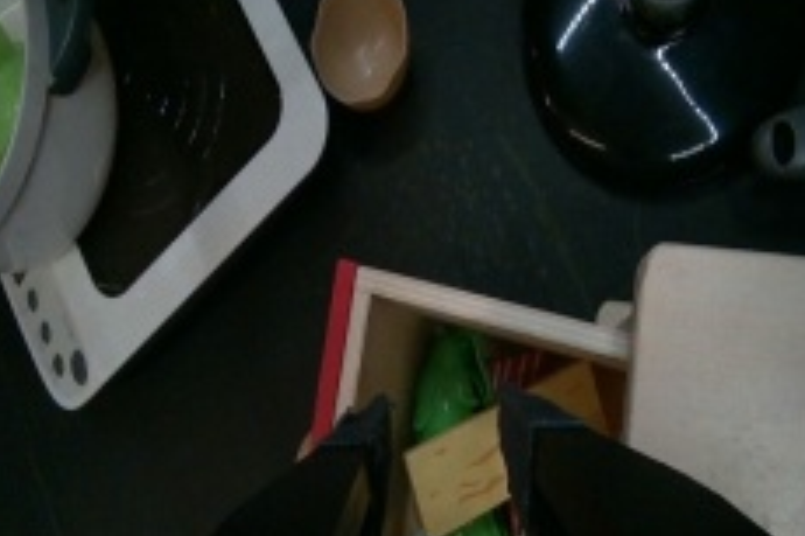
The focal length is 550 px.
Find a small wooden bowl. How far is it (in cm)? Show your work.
Pixel: (365, 40)
Opposite edges: (309, 40), (407, 40)
Size in the image = 407 - 309 = 98 px
True size ≈ 4.4 cm
Distance = focal length * true size / size in the image = 550 * 4.4 / 98 = 24.7 cm
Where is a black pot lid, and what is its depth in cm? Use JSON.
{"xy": [670, 47], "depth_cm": 21.9}
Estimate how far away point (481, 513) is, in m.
0.196
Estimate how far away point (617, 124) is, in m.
0.227
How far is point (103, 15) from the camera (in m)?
0.260
